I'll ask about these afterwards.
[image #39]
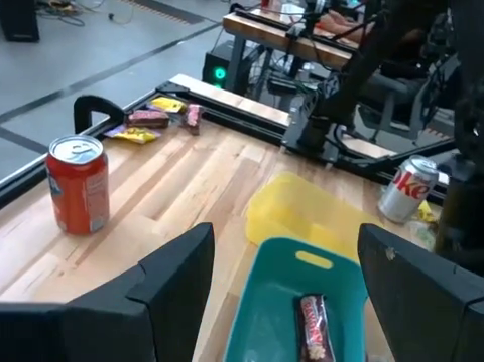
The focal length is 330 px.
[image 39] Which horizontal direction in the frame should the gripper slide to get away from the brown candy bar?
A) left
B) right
A)

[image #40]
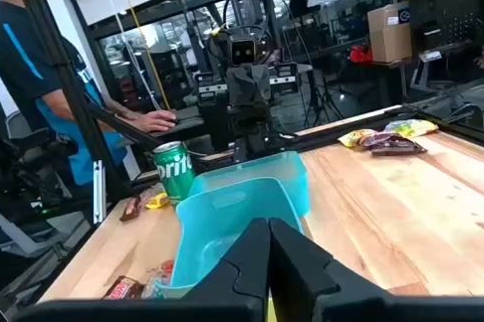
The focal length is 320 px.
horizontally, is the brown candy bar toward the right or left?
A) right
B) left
B)

